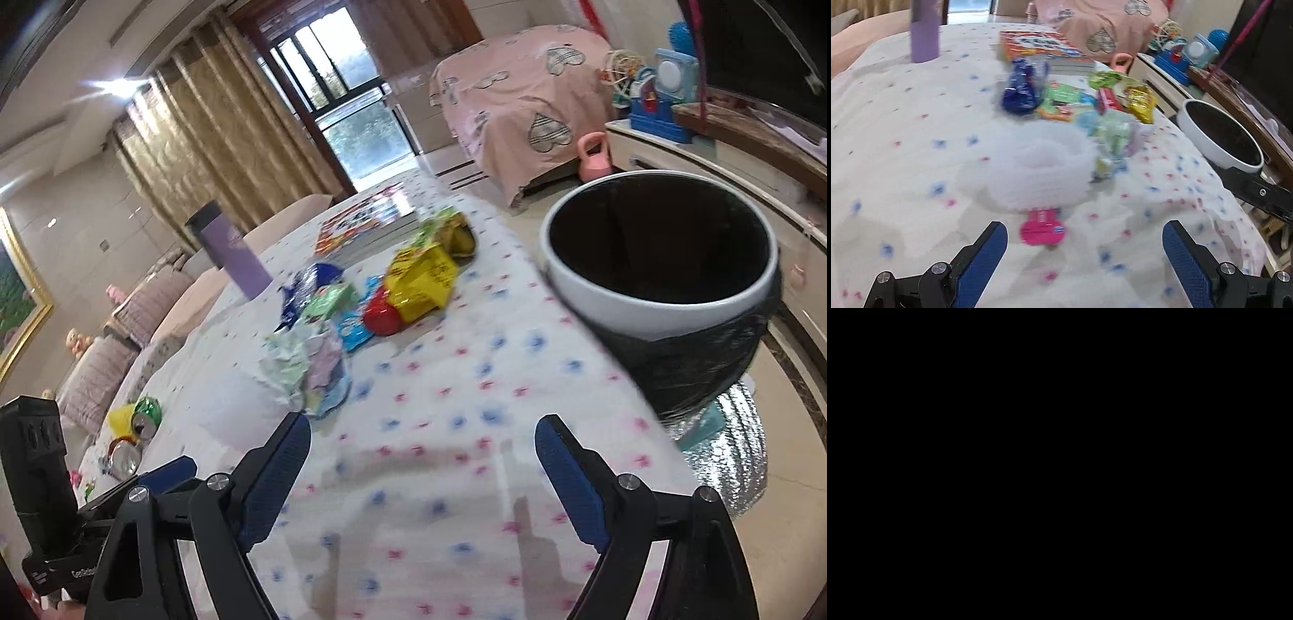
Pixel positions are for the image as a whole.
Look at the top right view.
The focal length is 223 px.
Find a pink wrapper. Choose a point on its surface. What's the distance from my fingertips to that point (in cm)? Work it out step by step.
Where the fingertips would meet: pixel (1082, 221), depth: about 13.1 cm
Pink wrapper: pixel (1043, 231), depth: about 16.9 cm
Forward = object depth - fingertip depth = 16.9 - 13.1 = 3.8 cm
Right of the fingertips: about -3.1 cm
Down from the fingertips: about 1.9 cm
Straight-line distance = sqrt(forward^2 + right^2 + down^2) = sqrt(3.8^2 + (-3.1)^2 + 1.9^2) = 5.3 cm
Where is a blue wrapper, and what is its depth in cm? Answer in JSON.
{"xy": [1021, 89], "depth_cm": 25.2}
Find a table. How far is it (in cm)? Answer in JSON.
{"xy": [896, 150], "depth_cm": 17.5}
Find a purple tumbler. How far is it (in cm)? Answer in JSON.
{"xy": [926, 13], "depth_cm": 24.3}
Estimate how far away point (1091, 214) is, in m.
0.195
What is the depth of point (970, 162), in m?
0.197
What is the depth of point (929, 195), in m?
0.159
